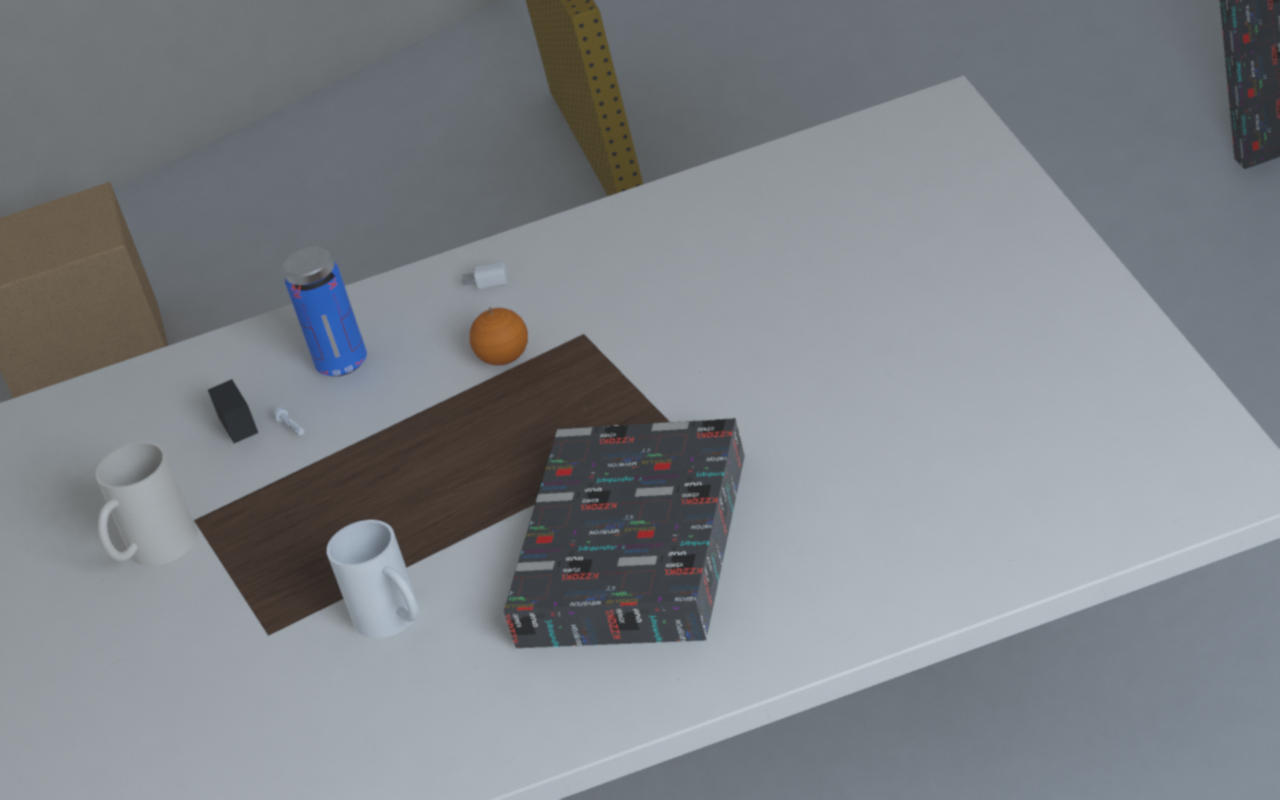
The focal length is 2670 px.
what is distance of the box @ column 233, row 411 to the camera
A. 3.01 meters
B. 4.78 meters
A. 3.01 meters
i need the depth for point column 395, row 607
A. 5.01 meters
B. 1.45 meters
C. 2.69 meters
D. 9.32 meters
C. 2.69 meters
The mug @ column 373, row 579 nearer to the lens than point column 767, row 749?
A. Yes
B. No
A. Yes
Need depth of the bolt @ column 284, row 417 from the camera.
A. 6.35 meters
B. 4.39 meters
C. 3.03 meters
C. 3.03 meters
